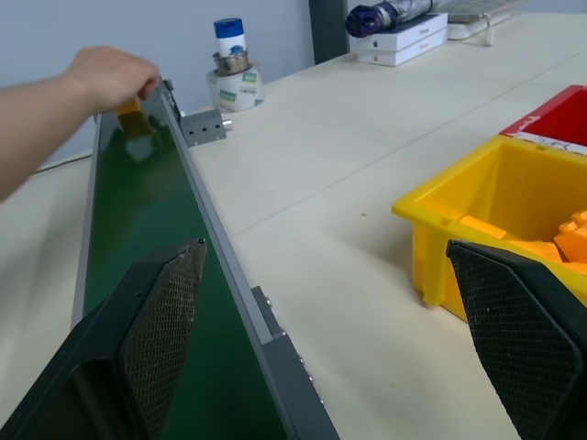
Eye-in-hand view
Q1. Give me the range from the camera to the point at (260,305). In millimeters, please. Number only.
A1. 183

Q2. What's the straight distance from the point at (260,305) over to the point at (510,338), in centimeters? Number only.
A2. 12.6

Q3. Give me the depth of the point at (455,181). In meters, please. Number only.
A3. 0.242

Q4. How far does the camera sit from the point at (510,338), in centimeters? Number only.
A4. 7.4

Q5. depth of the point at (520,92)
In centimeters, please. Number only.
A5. 49.7

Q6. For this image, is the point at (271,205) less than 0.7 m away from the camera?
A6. Yes

